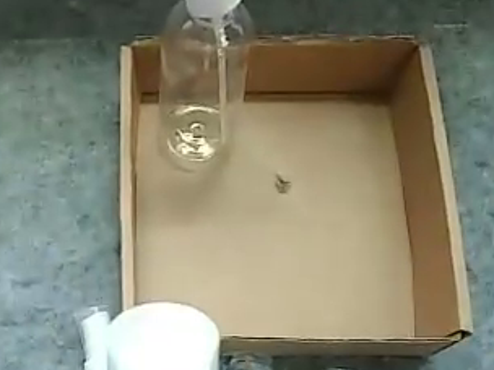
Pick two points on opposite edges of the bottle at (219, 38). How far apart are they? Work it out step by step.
Actual size ~ 3.9 cm
Edges: (161, 37), (251, 40)
Size in the image = sqrt((251 - 161)**2 + (40 - 37)**2) = 90 px
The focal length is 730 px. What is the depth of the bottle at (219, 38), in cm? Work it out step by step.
Distance from the camera = focal length * actual size / size in the image = 730 * 3.9 / 90 = 31.6 cm
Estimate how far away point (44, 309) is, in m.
0.37
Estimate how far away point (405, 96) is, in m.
0.38
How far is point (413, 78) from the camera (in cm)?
37.6
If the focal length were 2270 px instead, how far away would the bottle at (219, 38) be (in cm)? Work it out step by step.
Distance from the camera = focal length * actual size / size in the image = 2270 * 3.9 / 90 = 98.4 cm
